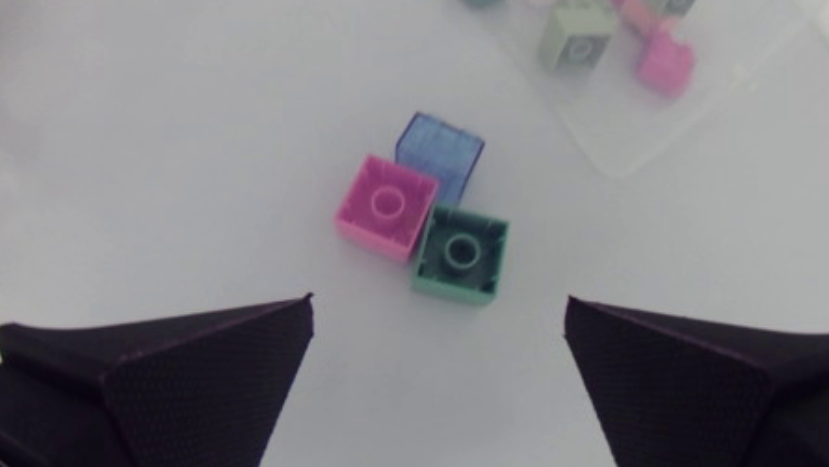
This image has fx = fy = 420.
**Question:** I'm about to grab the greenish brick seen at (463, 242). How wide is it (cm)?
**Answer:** 3.2

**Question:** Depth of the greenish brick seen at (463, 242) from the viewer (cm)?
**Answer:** 16.4

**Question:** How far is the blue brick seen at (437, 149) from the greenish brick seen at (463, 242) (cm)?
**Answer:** 3.8

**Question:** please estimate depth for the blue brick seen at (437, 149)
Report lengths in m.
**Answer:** 0.166

